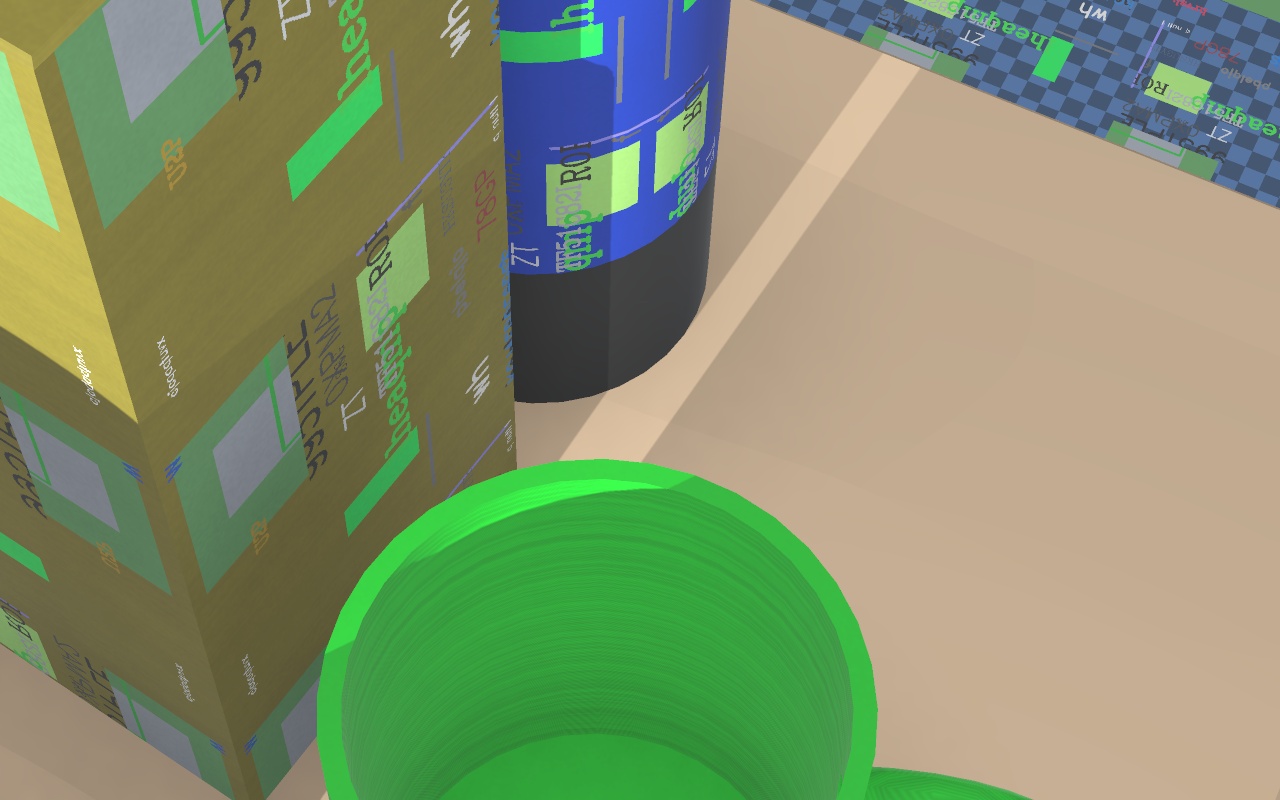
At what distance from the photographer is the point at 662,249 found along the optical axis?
0.41m

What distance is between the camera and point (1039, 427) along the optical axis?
43.0cm

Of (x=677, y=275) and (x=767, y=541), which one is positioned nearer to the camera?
(x=767, y=541)

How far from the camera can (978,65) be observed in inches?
65.23

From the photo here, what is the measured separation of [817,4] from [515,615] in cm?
136.7

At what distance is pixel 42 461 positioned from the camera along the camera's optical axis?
318 millimetres

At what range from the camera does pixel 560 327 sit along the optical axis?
41.0 cm

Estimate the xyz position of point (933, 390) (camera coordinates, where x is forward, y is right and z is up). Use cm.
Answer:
(43.3, 5.1, 0.2)

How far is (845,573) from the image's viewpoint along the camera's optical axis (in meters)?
0.41

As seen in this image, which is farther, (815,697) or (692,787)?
(692,787)

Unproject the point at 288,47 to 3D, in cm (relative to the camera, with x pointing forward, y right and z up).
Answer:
(27.1, -3.8, 3.8)

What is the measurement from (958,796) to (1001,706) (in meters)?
0.09

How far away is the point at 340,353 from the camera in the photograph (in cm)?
32.7

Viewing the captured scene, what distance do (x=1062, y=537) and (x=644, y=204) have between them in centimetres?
9.3

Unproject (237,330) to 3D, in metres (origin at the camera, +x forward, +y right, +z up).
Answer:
(0.296, -0.048, 0.008)

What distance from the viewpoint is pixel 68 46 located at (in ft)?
0.77

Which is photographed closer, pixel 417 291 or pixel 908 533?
pixel 417 291

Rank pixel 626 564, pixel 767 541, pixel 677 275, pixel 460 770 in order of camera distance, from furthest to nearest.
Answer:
pixel 677 275 > pixel 460 770 > pixel 626 564 > pixel 767 541

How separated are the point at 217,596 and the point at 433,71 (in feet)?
0.25

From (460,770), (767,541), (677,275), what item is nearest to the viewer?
(767,541)

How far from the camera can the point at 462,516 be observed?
1.053 ft

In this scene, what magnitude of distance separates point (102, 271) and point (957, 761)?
7.38 inches

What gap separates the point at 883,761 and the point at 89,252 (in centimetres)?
18.5
